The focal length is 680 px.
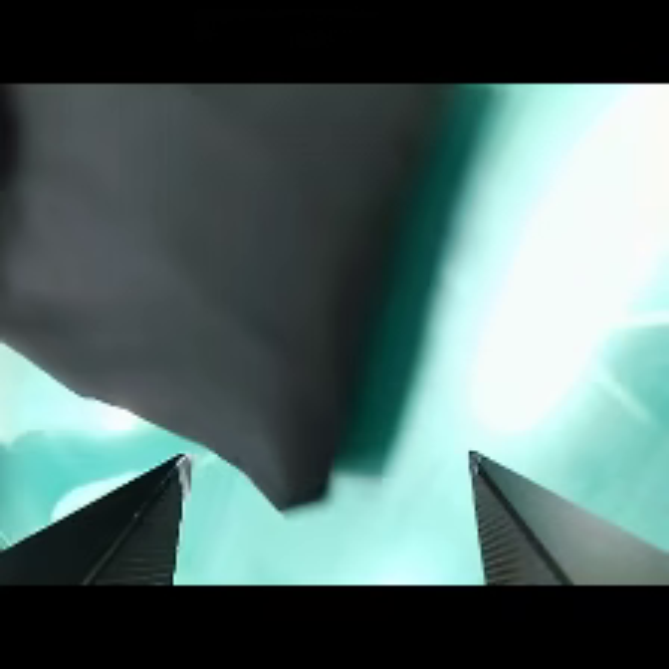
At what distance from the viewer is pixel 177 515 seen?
0.521ft

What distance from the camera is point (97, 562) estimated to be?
116mm

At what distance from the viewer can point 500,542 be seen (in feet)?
0.468

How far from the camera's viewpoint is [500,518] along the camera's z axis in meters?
0.141

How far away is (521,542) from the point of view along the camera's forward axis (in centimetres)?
13.1

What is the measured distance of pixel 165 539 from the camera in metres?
0.150

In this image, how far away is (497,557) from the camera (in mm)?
146

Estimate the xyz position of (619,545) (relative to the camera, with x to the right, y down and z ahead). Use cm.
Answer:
(5.4, 2.8, 11.3)

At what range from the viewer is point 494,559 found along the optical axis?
0.148 metres

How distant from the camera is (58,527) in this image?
0.401 ft

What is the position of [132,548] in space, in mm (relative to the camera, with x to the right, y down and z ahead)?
(-30, 34, 132)
